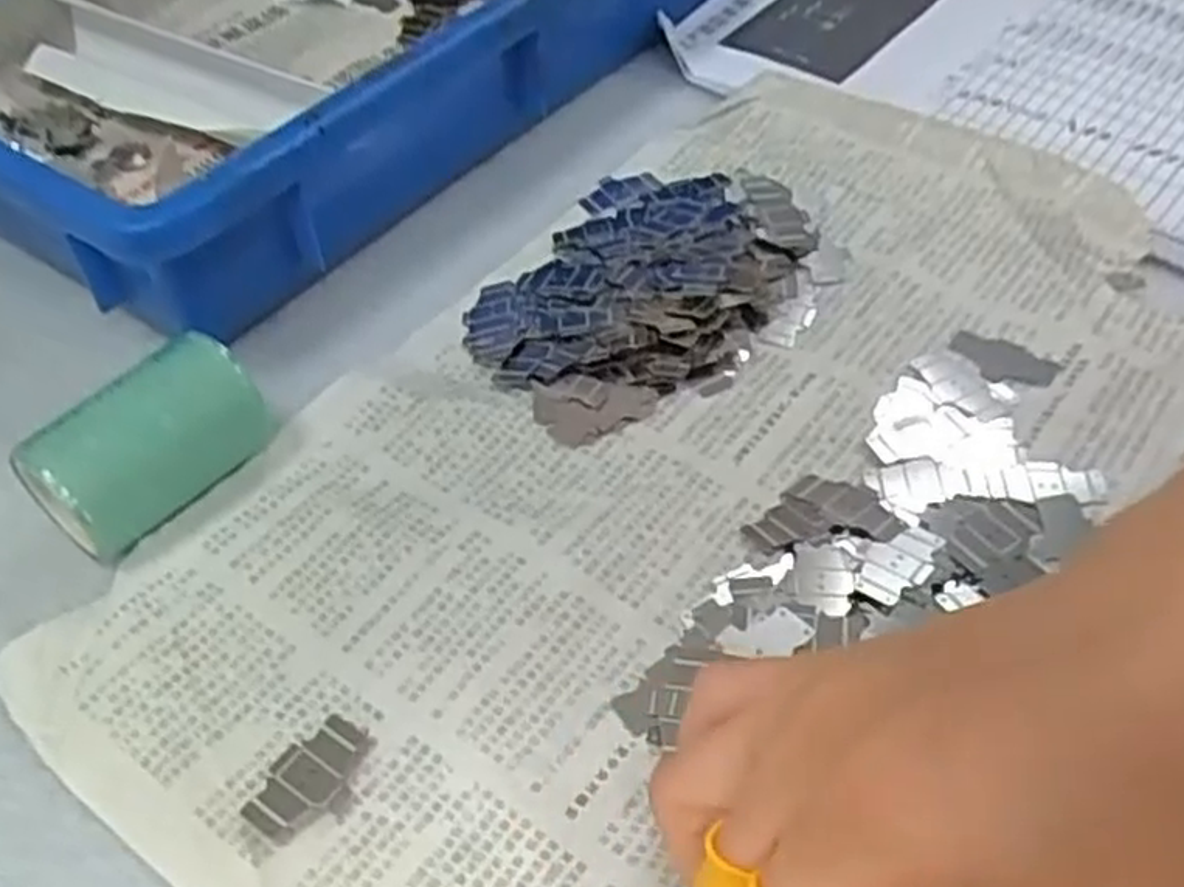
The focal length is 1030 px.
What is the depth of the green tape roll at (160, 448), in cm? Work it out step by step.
Edge pixels: (49, 518), (245, 370)
Actual size ≈ 7.2 cm
Size in pixels = √((245 − 49)² + (518 − 370)²) = 246 px
Depth = focal length × actual size ÷ size in pixels = 1030 × 7.2 ÷ 246 = 30.1 cm
